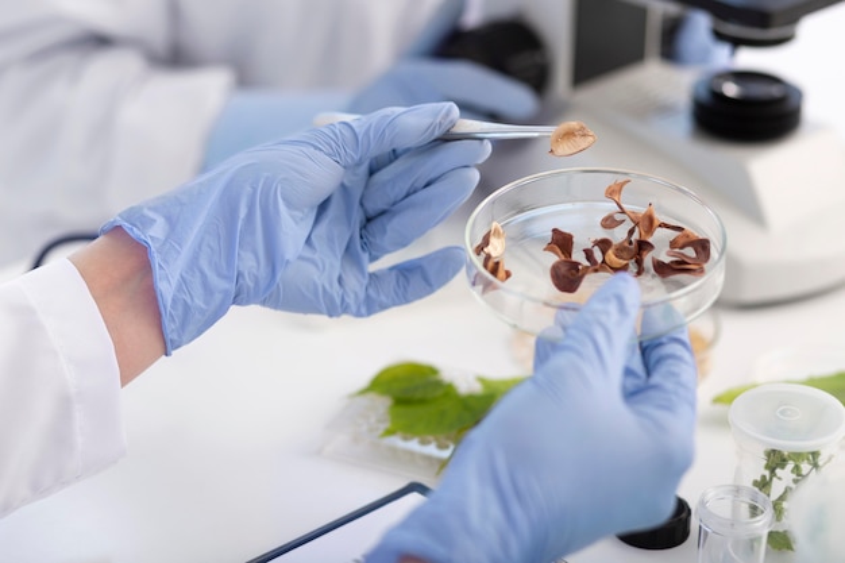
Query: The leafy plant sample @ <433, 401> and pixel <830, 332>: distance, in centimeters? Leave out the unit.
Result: 23.0
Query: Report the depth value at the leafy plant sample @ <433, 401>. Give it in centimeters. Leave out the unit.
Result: 77.6
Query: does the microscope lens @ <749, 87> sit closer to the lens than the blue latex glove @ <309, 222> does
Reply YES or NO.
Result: NO
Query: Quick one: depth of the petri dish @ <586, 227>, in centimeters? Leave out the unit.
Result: 72.8
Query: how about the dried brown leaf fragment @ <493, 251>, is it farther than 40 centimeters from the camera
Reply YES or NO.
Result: YES
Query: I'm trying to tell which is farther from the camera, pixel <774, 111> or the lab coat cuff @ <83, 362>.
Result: pixel <774, 111>
